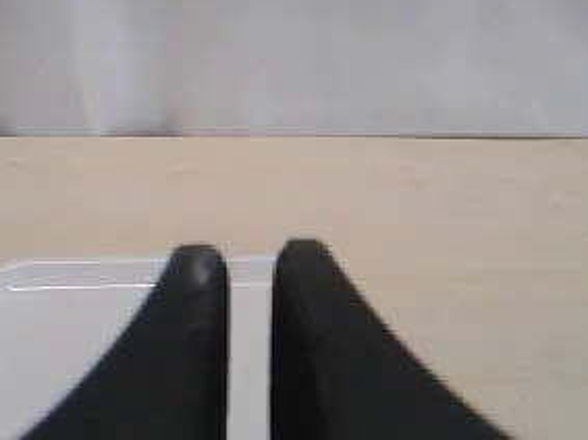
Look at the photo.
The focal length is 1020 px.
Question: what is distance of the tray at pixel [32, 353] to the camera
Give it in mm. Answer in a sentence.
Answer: The distance between the lens and the tray at pixel [32, 353] is 510 mm.

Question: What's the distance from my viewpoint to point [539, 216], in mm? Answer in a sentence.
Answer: The distance from the camera to point [539, 216] is 652 mm.

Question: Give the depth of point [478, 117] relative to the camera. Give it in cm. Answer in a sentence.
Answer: Point [478, 117] lies at roughly 74.5 cm from the camera.

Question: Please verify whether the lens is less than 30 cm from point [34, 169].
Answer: No

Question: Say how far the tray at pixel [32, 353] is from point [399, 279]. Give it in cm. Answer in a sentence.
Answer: Between the tray at pixel [32, 353] and point [399, 279], the distance is 20.4 cm.

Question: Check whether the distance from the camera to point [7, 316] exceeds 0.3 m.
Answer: Yes

